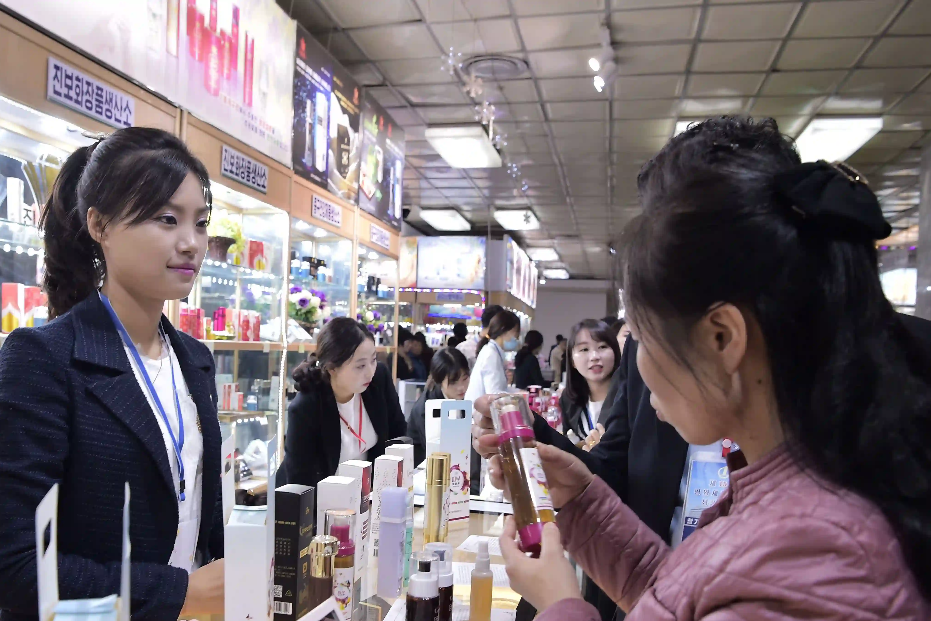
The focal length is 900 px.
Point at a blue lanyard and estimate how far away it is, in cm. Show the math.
Pixel: (155, 398)
Opposite edges: (100, 292), (184, 499)
Apparent span = √((184 − 100)² + (499 − 292)²) = 223 px
Actual span ≈ 29.6 cm
Depth = focal length × actual span / apparent span = 900 × 29.6 / 223 = 119.5 cm
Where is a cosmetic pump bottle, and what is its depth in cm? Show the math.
Pixel: (523, 471)
Opposite edges: (508, 393), (537, 555)
Apparent span = √((537 − 508)² + (555 − 393)²) = 165 px
Actual span ≈ 18.6 cm
Depth = focal length × actual span / apparent span = 900 × 18.6 / 165 = 101.5 cm
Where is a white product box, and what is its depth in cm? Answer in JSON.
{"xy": [249, 590], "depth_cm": 101.2}
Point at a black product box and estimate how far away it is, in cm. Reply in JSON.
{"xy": [292, 550], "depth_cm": 112.6}
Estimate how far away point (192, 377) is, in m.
1.29
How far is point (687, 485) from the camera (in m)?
1.57
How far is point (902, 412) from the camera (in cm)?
69.5
